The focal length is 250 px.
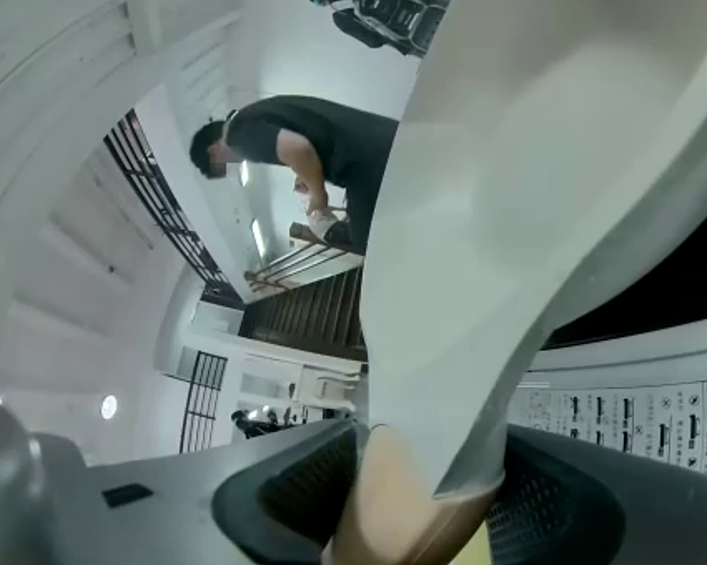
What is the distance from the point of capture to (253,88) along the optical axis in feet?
9.26

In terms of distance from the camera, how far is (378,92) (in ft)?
8.47

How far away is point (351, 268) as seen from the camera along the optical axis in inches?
154.86

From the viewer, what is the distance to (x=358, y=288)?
3.53 meters

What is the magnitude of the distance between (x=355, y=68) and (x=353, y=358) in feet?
10.74

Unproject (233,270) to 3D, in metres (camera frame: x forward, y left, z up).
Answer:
(5.027, 2.412, 0.263)

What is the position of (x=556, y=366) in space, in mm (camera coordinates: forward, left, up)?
(114, -120, -51)

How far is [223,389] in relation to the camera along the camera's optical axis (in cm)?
594.6

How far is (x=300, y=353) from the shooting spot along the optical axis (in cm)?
281.9

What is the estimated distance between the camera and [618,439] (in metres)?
0.06

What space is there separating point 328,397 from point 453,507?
3.59 m

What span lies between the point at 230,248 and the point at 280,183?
1392 millimetres

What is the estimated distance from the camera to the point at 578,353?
0.10 meters

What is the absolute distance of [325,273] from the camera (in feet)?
14.24

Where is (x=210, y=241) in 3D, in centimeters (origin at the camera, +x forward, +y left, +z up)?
(408.6, 239.5, 68.4)

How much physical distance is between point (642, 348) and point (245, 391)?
23.423 ft
